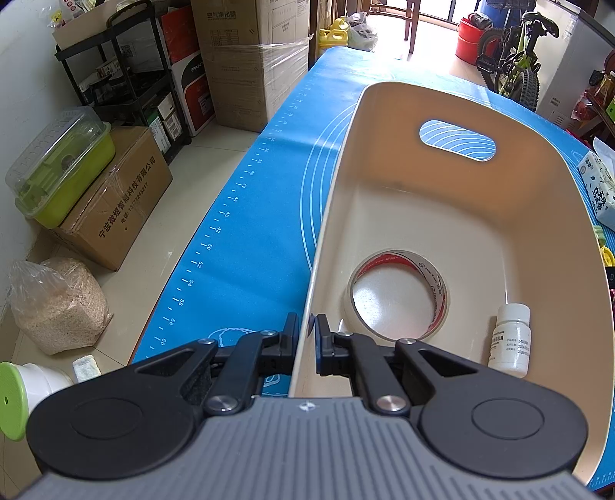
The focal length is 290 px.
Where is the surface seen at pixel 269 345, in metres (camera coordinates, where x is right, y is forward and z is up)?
(-0.014, 0.099, -0.034)

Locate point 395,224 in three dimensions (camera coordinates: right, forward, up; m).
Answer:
(0.084, 0.270, 0.027)

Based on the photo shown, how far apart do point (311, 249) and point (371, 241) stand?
5.5 centimetres

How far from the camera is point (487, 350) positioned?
206 millimetres

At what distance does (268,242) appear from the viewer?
262 millimetres

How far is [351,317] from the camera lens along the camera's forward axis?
0.717 ft

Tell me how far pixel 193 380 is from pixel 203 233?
0.714ft

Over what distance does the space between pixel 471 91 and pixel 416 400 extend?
1.879 ft

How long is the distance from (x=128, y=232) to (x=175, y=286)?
0.660 meters

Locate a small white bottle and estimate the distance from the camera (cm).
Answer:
(511, 340), 18.5 cm

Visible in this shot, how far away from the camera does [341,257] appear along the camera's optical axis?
0.806ft

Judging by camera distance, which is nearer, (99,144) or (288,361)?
(288,361)

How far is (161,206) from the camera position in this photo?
838mm

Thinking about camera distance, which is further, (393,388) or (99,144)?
(99,144)

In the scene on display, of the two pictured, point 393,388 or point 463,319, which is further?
point 463,319

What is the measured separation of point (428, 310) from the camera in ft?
0.746

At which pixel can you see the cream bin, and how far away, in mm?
[538, 215], 211 mm

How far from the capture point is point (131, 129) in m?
0.699

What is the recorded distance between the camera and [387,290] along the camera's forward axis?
0.236 meters
